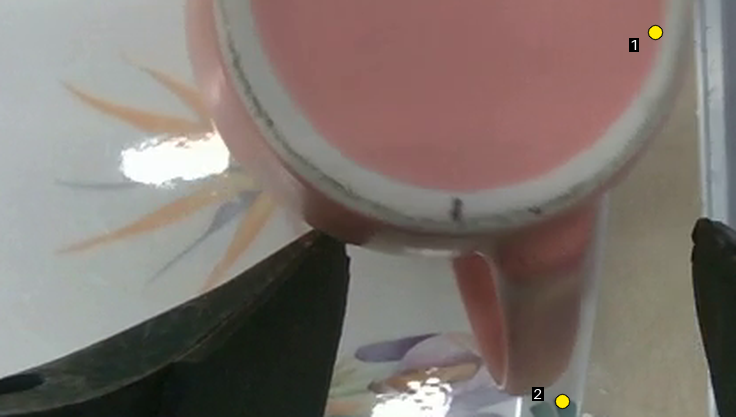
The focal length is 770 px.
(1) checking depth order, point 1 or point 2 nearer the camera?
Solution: Point 1 is the nearer one.
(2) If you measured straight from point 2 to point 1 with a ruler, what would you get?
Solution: Roughly 0.129 meters.
